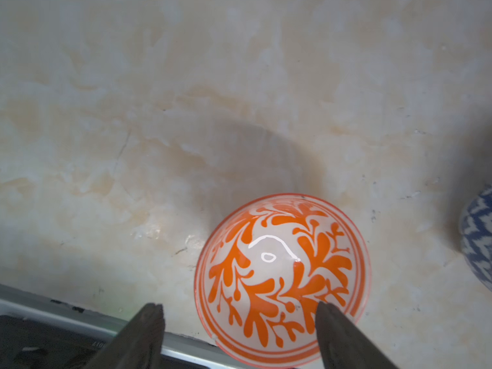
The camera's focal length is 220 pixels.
Input: Find the left/right offset of the scroll bowl seen at (283, 277) relative to the tips of the gripper.
A. right 0.044 m
B. left 0.044 m
Output: A.
Input: What depth does the camera see the scroll bowl seen at (283, 277) at?
A. 0.344 m
B. 0.180 m
C. 0.094 m
D. 0.049 m
Output: B.
